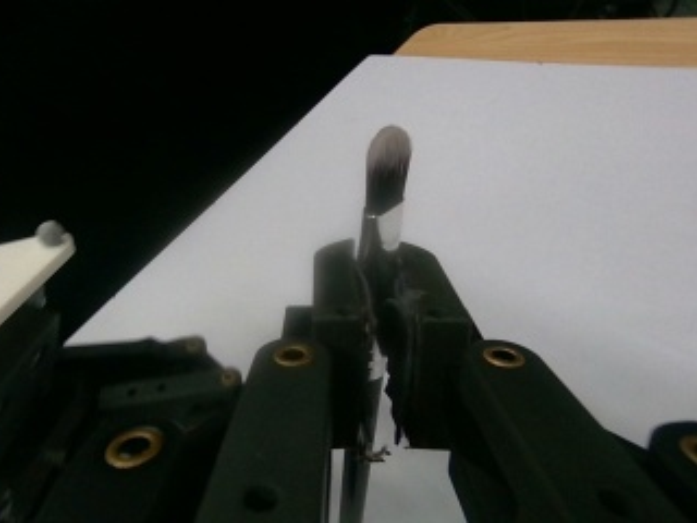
The distance from the camera to the point at (589, 399) is 22.5 cm.
In the real scene, the point at (578, 229) and the point at (589, 399) are separated by 10.6 cm, point to point.
Seen from the camera, of the point at (447, 68) and the point at (303, 393) the further one is the point at (447, 68).
